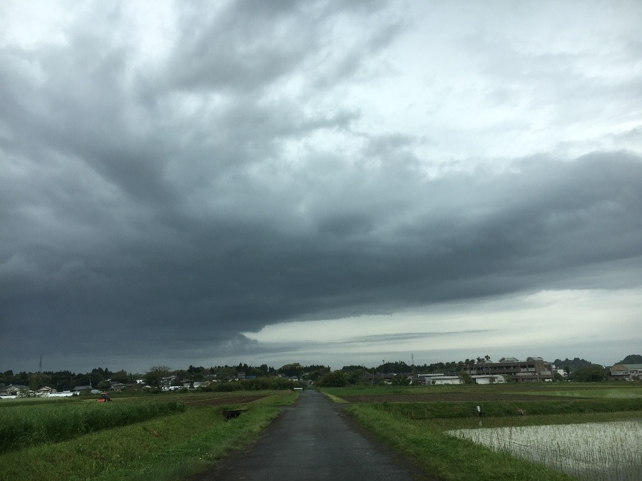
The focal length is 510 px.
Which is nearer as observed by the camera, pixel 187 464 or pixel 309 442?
pixel 187 464

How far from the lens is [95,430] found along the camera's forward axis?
29.9m

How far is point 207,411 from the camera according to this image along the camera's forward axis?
50.2 m

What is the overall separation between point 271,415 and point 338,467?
2755 cm

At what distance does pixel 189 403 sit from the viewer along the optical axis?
6825 cm

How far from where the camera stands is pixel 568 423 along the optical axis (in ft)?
125

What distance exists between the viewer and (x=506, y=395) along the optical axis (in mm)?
74375

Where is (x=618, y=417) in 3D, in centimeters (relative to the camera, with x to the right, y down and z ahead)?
(2481, 1483, 4241)

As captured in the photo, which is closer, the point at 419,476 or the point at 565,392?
the point at 419,476

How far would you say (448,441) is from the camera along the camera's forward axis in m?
20.7

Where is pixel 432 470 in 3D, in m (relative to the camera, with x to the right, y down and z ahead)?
(3.38, 6.97, 15.38)

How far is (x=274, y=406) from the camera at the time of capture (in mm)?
58594

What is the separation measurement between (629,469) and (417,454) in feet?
26.3

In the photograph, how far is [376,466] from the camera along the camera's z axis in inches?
643

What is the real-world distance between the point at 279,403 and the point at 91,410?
37573 mm

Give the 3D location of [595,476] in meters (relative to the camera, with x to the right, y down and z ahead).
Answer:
(9.47, 8.15, 17.53)

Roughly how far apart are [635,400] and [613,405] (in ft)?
16.4

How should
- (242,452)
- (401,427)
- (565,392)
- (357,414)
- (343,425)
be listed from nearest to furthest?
1. (242,452)
2. (401,427)
3. (343,425)
4. (357,414)
5. (565,392)

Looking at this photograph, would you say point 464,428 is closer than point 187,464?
No

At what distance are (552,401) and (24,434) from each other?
2064 inches

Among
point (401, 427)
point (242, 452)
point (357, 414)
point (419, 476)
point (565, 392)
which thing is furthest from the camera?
point (565, 392)

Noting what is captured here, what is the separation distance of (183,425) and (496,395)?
5153 cm

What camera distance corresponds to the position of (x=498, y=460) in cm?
1562
